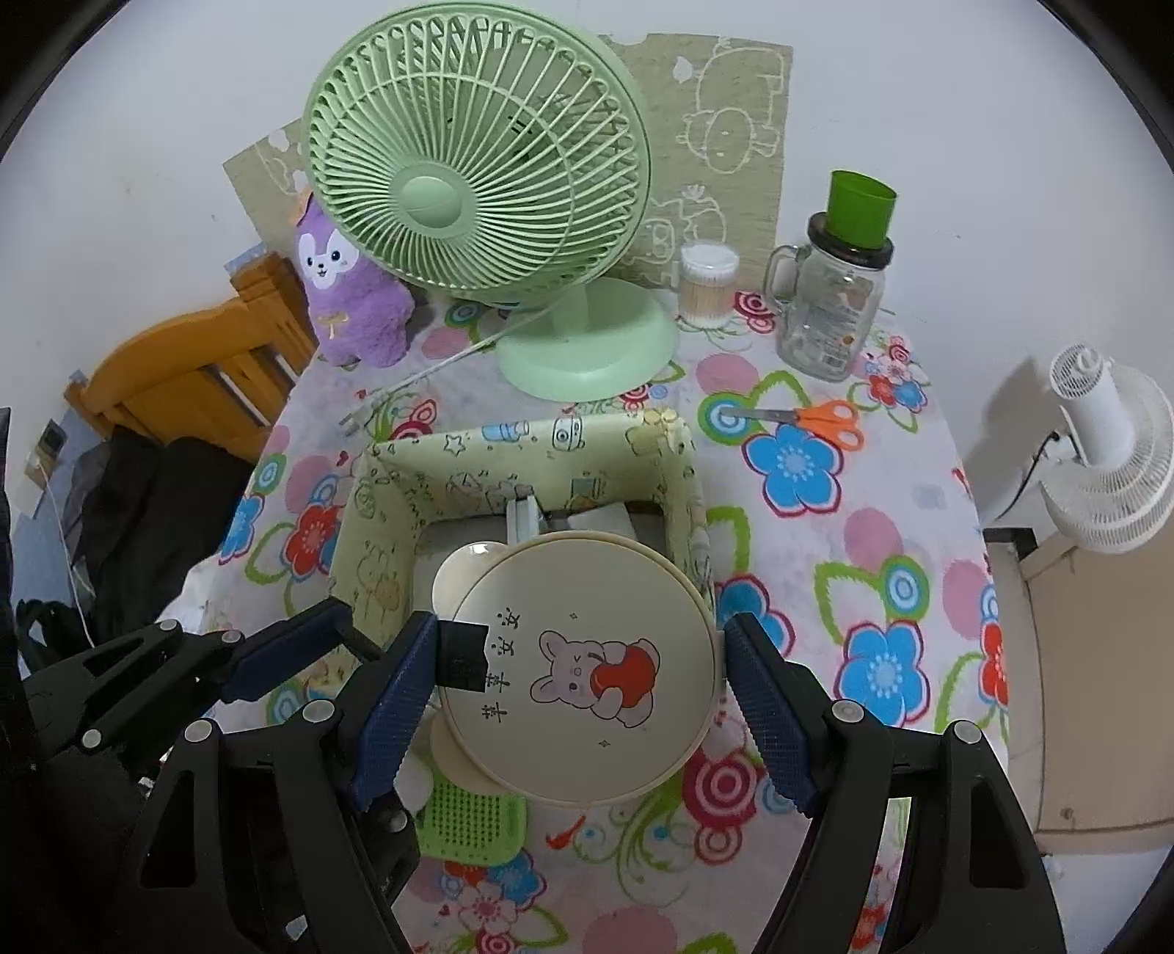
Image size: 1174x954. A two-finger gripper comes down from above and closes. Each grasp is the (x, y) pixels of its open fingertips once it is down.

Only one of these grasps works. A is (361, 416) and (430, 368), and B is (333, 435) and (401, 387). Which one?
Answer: B

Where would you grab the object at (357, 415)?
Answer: [[335, 442], [397, 383]]

